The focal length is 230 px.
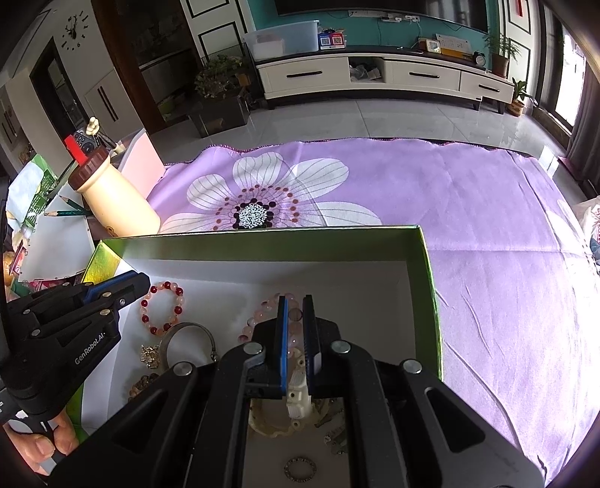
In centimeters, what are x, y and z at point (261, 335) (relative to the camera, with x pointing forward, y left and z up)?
(8.7, 1.4, -3.7)

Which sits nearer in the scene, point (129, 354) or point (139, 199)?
point (129, 354)

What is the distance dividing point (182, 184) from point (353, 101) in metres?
1.520

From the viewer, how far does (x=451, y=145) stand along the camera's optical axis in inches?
10.52

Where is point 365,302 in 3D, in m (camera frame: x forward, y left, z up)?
(0.167, -0.052, -0.044)

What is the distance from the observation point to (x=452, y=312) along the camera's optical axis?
0.488 ft

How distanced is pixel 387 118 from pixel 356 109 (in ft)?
0.762

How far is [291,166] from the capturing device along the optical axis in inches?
11.34

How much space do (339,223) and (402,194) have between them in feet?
0.267

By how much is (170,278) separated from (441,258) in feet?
0.868

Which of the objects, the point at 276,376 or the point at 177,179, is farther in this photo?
the point at 177,179

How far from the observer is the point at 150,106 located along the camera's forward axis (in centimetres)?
179.7

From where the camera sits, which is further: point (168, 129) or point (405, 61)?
point (168, 129)

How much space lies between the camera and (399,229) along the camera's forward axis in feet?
0.385

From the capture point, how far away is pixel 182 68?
7.537ft

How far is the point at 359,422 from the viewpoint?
0.136 ft

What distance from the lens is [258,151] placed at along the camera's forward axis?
12.87 inches

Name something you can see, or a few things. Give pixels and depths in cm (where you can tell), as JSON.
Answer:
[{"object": "metal bangle", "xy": [191, 337]}, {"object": "gold brooch", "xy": [150, 354], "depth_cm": 15.9}, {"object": "pale pink bead bracelet", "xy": [259, 318]}, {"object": "brown lid", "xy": [91, 169]}, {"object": "small ring", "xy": [300, 470]}, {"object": "cream watch", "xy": [298, 398], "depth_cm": 10.3}]
